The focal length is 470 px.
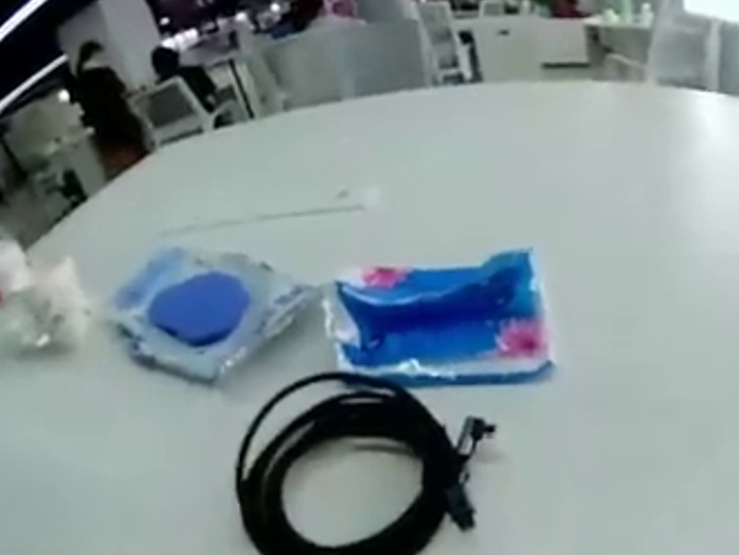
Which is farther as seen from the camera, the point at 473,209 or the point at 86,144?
the point at 86,144

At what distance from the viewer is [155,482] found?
236 mm

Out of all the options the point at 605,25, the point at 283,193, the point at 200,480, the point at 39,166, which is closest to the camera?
the point at 200,480

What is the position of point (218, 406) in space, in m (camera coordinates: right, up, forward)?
(-0.096, -0.081, 0.282)

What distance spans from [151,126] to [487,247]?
3001 mm

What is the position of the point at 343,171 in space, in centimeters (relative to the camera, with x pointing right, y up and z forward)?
(-3.0, 13.9, 60.3)

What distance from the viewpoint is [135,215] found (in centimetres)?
70.2

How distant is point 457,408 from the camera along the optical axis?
24.4 centimetres

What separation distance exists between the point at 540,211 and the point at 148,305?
0.367 metres

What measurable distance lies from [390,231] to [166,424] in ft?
0.842

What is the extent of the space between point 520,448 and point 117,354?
1.087 ft

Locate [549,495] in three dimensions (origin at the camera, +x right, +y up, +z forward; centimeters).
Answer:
(8.6, -9.5, 18.8)

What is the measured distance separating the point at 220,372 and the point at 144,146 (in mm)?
3546

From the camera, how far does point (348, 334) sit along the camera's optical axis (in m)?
0.285

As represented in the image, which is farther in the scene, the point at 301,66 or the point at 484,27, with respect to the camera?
the point at 484,27

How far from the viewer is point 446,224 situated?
420mm

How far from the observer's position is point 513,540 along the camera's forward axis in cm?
17.4

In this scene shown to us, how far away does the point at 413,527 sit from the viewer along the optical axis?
0.179m

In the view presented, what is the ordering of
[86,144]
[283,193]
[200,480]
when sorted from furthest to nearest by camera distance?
[86,144] → [283,193] → [200,480]

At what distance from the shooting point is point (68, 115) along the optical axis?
4.462 metres

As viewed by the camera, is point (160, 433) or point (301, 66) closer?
point (160, 433)

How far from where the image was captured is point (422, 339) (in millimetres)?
284

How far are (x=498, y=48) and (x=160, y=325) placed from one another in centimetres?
289.9
